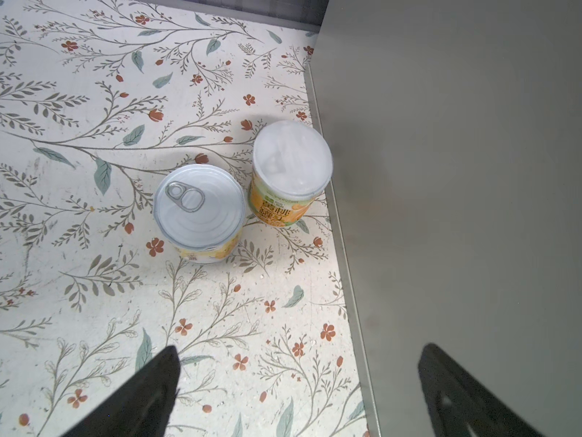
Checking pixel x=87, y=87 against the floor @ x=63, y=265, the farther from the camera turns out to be pixel x=87, y=87.
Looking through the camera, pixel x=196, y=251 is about 20.7 centimeters away.
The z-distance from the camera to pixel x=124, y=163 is 27.3 centimeters.
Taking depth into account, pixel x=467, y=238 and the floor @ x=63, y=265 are 32.7 centimeters apart.
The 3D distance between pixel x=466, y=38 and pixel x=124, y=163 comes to 31.5 centimeters.
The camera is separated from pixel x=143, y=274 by 24.4 centimeters.
